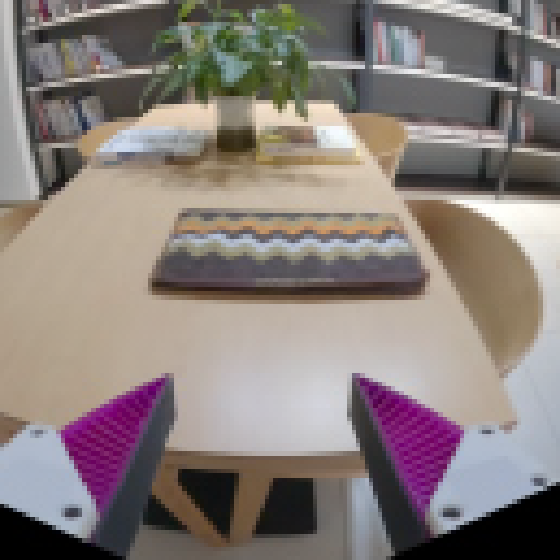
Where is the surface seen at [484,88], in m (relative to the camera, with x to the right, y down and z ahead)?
(1.482, -1.291, 2.154)

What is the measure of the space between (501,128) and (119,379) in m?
2.781

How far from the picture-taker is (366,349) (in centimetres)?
38.3

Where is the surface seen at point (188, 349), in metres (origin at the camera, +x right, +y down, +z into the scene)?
(-0.092, 0.073, 0.380)

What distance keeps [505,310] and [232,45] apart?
2.351 ft

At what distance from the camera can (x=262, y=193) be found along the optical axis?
667 millimetres

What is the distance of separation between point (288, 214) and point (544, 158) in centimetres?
298.5

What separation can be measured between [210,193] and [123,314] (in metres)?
0.330

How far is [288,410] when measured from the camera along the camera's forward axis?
325mm

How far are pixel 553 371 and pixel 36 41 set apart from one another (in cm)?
340.8

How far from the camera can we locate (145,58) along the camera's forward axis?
2.004m

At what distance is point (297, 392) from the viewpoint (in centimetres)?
34.1

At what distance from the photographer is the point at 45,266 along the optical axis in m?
0.478

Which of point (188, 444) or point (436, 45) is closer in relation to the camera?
point (188, 444)

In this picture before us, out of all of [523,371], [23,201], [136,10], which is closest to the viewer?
[523,371]

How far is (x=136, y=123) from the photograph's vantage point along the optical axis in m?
1.105

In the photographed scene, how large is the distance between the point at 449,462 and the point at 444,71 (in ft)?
8.198

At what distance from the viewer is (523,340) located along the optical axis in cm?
43.3

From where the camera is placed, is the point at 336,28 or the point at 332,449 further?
the point at 336,28

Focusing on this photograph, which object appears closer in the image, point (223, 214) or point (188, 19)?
point (223, 214)

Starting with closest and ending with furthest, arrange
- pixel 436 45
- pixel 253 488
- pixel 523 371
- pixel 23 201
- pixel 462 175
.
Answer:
pixel 253 488 → pixel 523 371 → pixel 436 45 → pixel 23 201 → pixel 462 175

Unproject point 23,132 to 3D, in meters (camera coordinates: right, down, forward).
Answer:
(-1.670, -0.917, 1.923)

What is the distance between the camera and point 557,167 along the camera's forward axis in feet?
8.131
